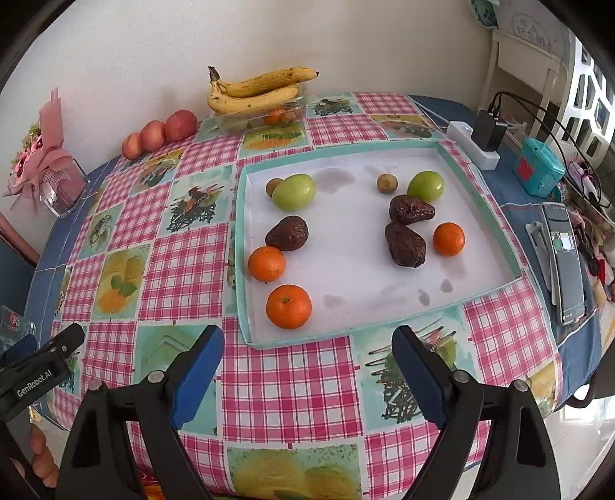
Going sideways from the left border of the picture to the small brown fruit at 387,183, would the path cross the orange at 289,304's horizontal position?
yes
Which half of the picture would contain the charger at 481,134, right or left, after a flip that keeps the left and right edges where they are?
right
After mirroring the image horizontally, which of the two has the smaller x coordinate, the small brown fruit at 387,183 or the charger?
the charger
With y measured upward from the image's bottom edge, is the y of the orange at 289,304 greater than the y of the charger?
no
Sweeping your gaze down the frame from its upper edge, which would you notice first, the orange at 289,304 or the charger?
the charger
